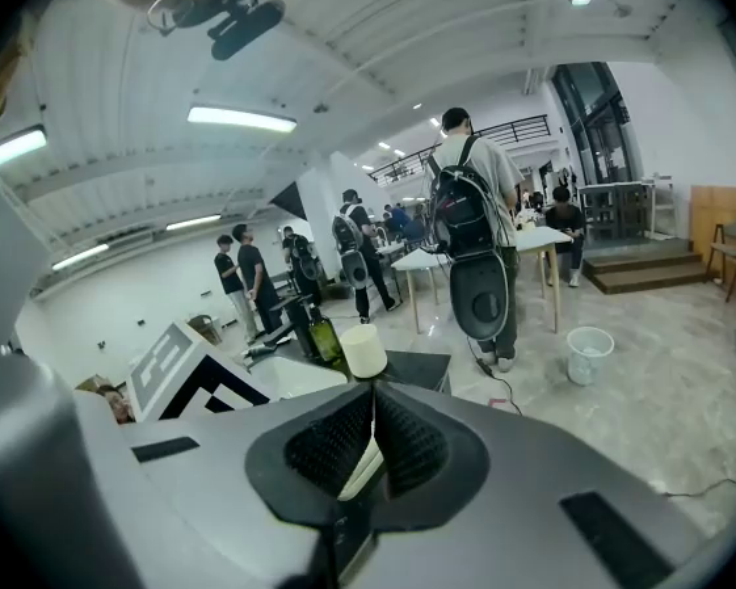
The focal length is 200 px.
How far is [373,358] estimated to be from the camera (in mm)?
410

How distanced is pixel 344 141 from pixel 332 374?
3.561m

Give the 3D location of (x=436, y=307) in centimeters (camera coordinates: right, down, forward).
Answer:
(87.1, 17.4, 244.1)

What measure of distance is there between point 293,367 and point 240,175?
4010 mm

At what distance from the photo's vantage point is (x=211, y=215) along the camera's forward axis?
3555 millimetres

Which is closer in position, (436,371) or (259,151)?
(436,371)

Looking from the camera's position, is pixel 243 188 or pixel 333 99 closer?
pixel 333 99

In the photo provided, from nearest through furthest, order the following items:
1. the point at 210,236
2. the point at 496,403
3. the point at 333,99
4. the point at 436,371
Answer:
the point at 436,371 → the point at 496,403 → the point at 333,99 → the point at 210,236

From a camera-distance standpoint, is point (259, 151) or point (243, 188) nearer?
point (259, 151)

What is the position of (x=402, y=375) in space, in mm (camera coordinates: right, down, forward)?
(73, 178, 411)

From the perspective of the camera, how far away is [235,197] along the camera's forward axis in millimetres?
3576

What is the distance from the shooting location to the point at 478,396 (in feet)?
3.713

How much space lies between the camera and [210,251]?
4.178 meters

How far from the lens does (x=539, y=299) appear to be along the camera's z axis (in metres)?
1.742

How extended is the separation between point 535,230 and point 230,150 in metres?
3.971

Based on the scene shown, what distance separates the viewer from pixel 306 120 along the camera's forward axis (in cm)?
216.5

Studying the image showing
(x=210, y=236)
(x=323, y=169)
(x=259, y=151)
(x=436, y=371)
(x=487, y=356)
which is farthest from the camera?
(x=210, y=236)

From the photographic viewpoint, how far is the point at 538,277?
7.049ft

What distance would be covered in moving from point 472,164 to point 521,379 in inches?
54.38

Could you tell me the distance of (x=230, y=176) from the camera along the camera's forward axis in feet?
9.318

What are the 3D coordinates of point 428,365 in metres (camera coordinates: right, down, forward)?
(0.133, 0.159, 0.418)

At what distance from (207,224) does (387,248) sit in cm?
448.2

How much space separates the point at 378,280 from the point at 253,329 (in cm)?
231.7
